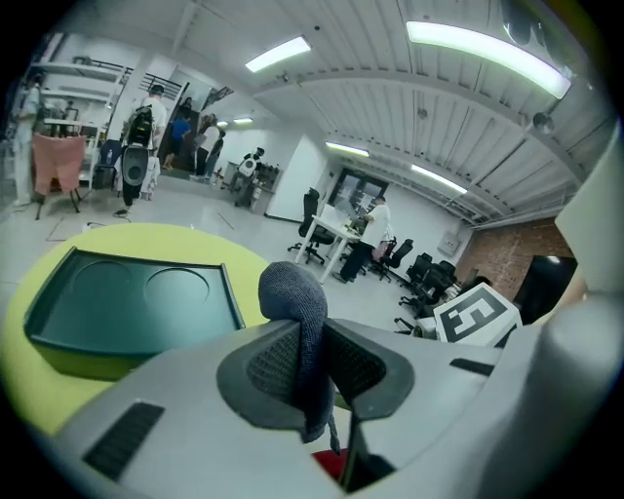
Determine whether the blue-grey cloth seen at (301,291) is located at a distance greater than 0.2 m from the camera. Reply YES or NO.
NO
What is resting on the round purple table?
The round table is yellow-green, not purple; a dark green tray rests on it.
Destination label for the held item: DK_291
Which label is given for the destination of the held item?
DK_291
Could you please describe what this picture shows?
A gripper holds a dark grey-blue fabric item near a round table with a tray on it, in a bright workspace where several people are standing in the background.
